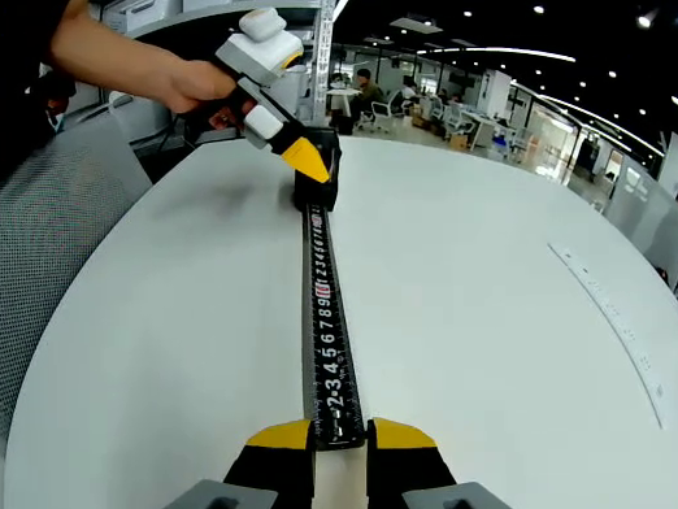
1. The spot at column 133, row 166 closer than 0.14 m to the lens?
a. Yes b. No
b
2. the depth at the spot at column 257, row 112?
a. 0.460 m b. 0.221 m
b
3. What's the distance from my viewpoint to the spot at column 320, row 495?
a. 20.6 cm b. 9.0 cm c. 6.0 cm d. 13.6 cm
b
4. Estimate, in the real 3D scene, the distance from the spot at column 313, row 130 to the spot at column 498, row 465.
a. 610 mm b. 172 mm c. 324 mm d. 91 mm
c
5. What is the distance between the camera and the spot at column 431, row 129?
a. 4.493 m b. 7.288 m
a
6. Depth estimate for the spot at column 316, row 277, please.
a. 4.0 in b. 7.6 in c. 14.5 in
b
